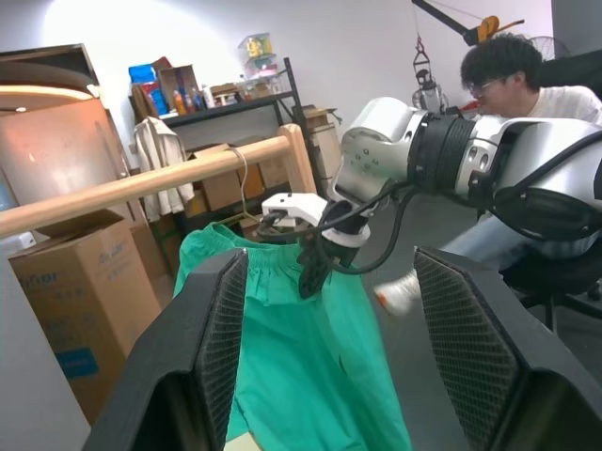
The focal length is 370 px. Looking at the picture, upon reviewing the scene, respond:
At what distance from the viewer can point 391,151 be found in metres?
0.32

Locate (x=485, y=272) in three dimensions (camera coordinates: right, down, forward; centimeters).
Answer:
(4.0, 0.9, 8.1)

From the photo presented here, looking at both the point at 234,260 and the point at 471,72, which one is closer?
the point at 234,260

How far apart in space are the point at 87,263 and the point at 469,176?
1.06m

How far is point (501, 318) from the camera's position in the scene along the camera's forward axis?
0.07 meters

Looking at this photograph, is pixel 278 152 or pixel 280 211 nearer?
pixel 280 211

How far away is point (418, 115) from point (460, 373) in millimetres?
275

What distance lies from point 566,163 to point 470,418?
24.1 cm

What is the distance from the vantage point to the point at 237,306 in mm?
91

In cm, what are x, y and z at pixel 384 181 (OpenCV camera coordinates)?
(7.5, -4.4, 34.2)

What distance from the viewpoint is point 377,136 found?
1.036 ft

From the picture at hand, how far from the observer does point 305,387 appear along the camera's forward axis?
436mm

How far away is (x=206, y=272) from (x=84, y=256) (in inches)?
43.85

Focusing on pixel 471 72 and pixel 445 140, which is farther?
pixel 471 72

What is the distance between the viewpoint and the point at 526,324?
6.7 cm

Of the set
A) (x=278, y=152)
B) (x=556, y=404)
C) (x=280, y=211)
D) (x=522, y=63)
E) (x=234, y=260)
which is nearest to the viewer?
(x=556, y=404)

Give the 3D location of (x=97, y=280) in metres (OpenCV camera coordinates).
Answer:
(-0.590, 0.148, 1.060)

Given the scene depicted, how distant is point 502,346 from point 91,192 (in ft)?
1.70

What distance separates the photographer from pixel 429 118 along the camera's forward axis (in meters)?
0.31

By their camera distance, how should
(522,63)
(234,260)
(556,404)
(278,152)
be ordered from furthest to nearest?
1. (522,63)
2. (278,152)
3. (234,260)
4. (556,404)

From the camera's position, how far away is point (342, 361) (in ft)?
1.37

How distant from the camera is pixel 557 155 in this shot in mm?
249

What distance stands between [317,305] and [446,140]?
221 mm
